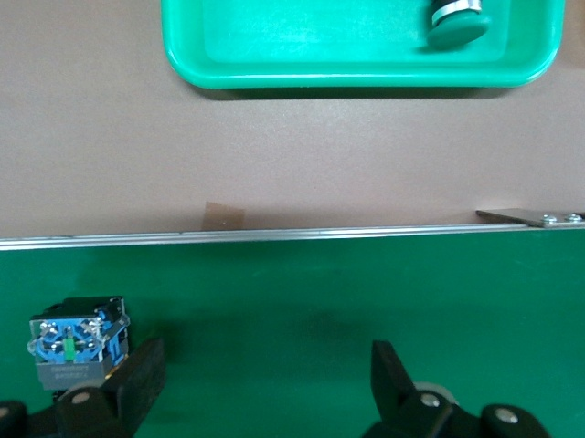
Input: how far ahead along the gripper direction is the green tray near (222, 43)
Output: About 99 millimeters
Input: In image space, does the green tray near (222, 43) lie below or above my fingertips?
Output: Above
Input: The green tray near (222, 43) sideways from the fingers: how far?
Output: Left 38 millimeters
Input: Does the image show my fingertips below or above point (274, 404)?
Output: Above
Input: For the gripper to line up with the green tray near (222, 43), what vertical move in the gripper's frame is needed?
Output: Up 172 millimeters
